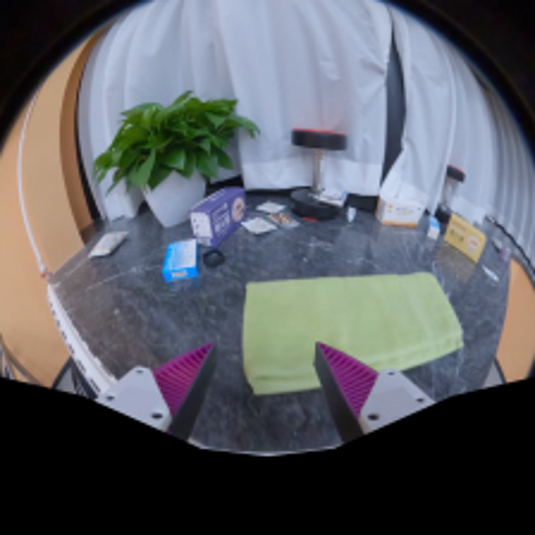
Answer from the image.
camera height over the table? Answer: 0.269 m.
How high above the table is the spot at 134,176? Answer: 0.205 m.
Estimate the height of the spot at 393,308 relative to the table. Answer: 0.026 m.
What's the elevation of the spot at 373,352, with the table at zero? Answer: 0.023 m.
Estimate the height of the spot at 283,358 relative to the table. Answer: 0.030 m.
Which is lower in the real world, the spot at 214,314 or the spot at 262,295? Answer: The spot at 214,314.
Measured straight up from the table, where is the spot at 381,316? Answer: 0.026 m.
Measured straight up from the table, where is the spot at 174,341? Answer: 0.000 m.
